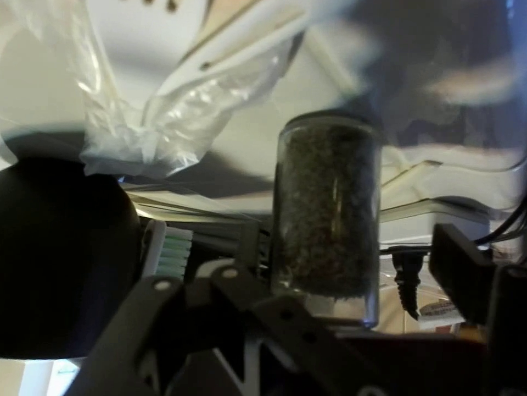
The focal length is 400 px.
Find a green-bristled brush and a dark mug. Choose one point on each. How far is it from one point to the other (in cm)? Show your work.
Green-bristled brush: pixel (171, 249), depth ≈ 28.5 cm
Dark mug: pixel (43, 258), depth ≈ 20.1 cm
Difference in the image plane ≈ 4.4 cm
Depth difference = 28.5 − 20.1 = 8.4 cm
Total distance = √(difference in the image plane² + depth difference²) = √(4.4² + 8.4²) = 9.5 cm
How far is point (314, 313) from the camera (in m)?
0.138
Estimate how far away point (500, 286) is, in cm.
11.2
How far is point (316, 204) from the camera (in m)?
0.143
